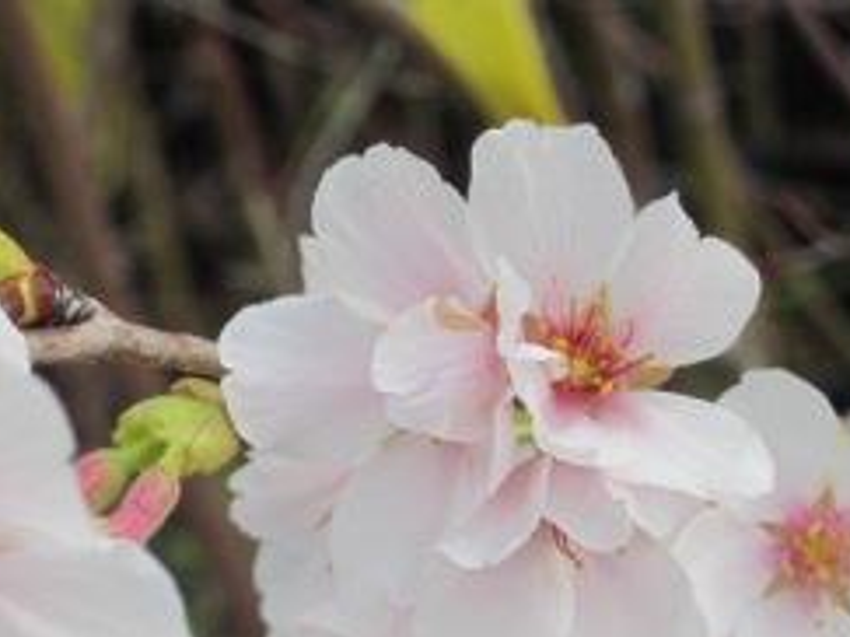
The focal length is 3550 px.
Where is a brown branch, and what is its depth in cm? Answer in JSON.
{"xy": [124, 344], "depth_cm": 25.8}
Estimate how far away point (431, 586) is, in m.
0.260
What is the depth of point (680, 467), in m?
0.252
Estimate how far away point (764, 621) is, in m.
0.272
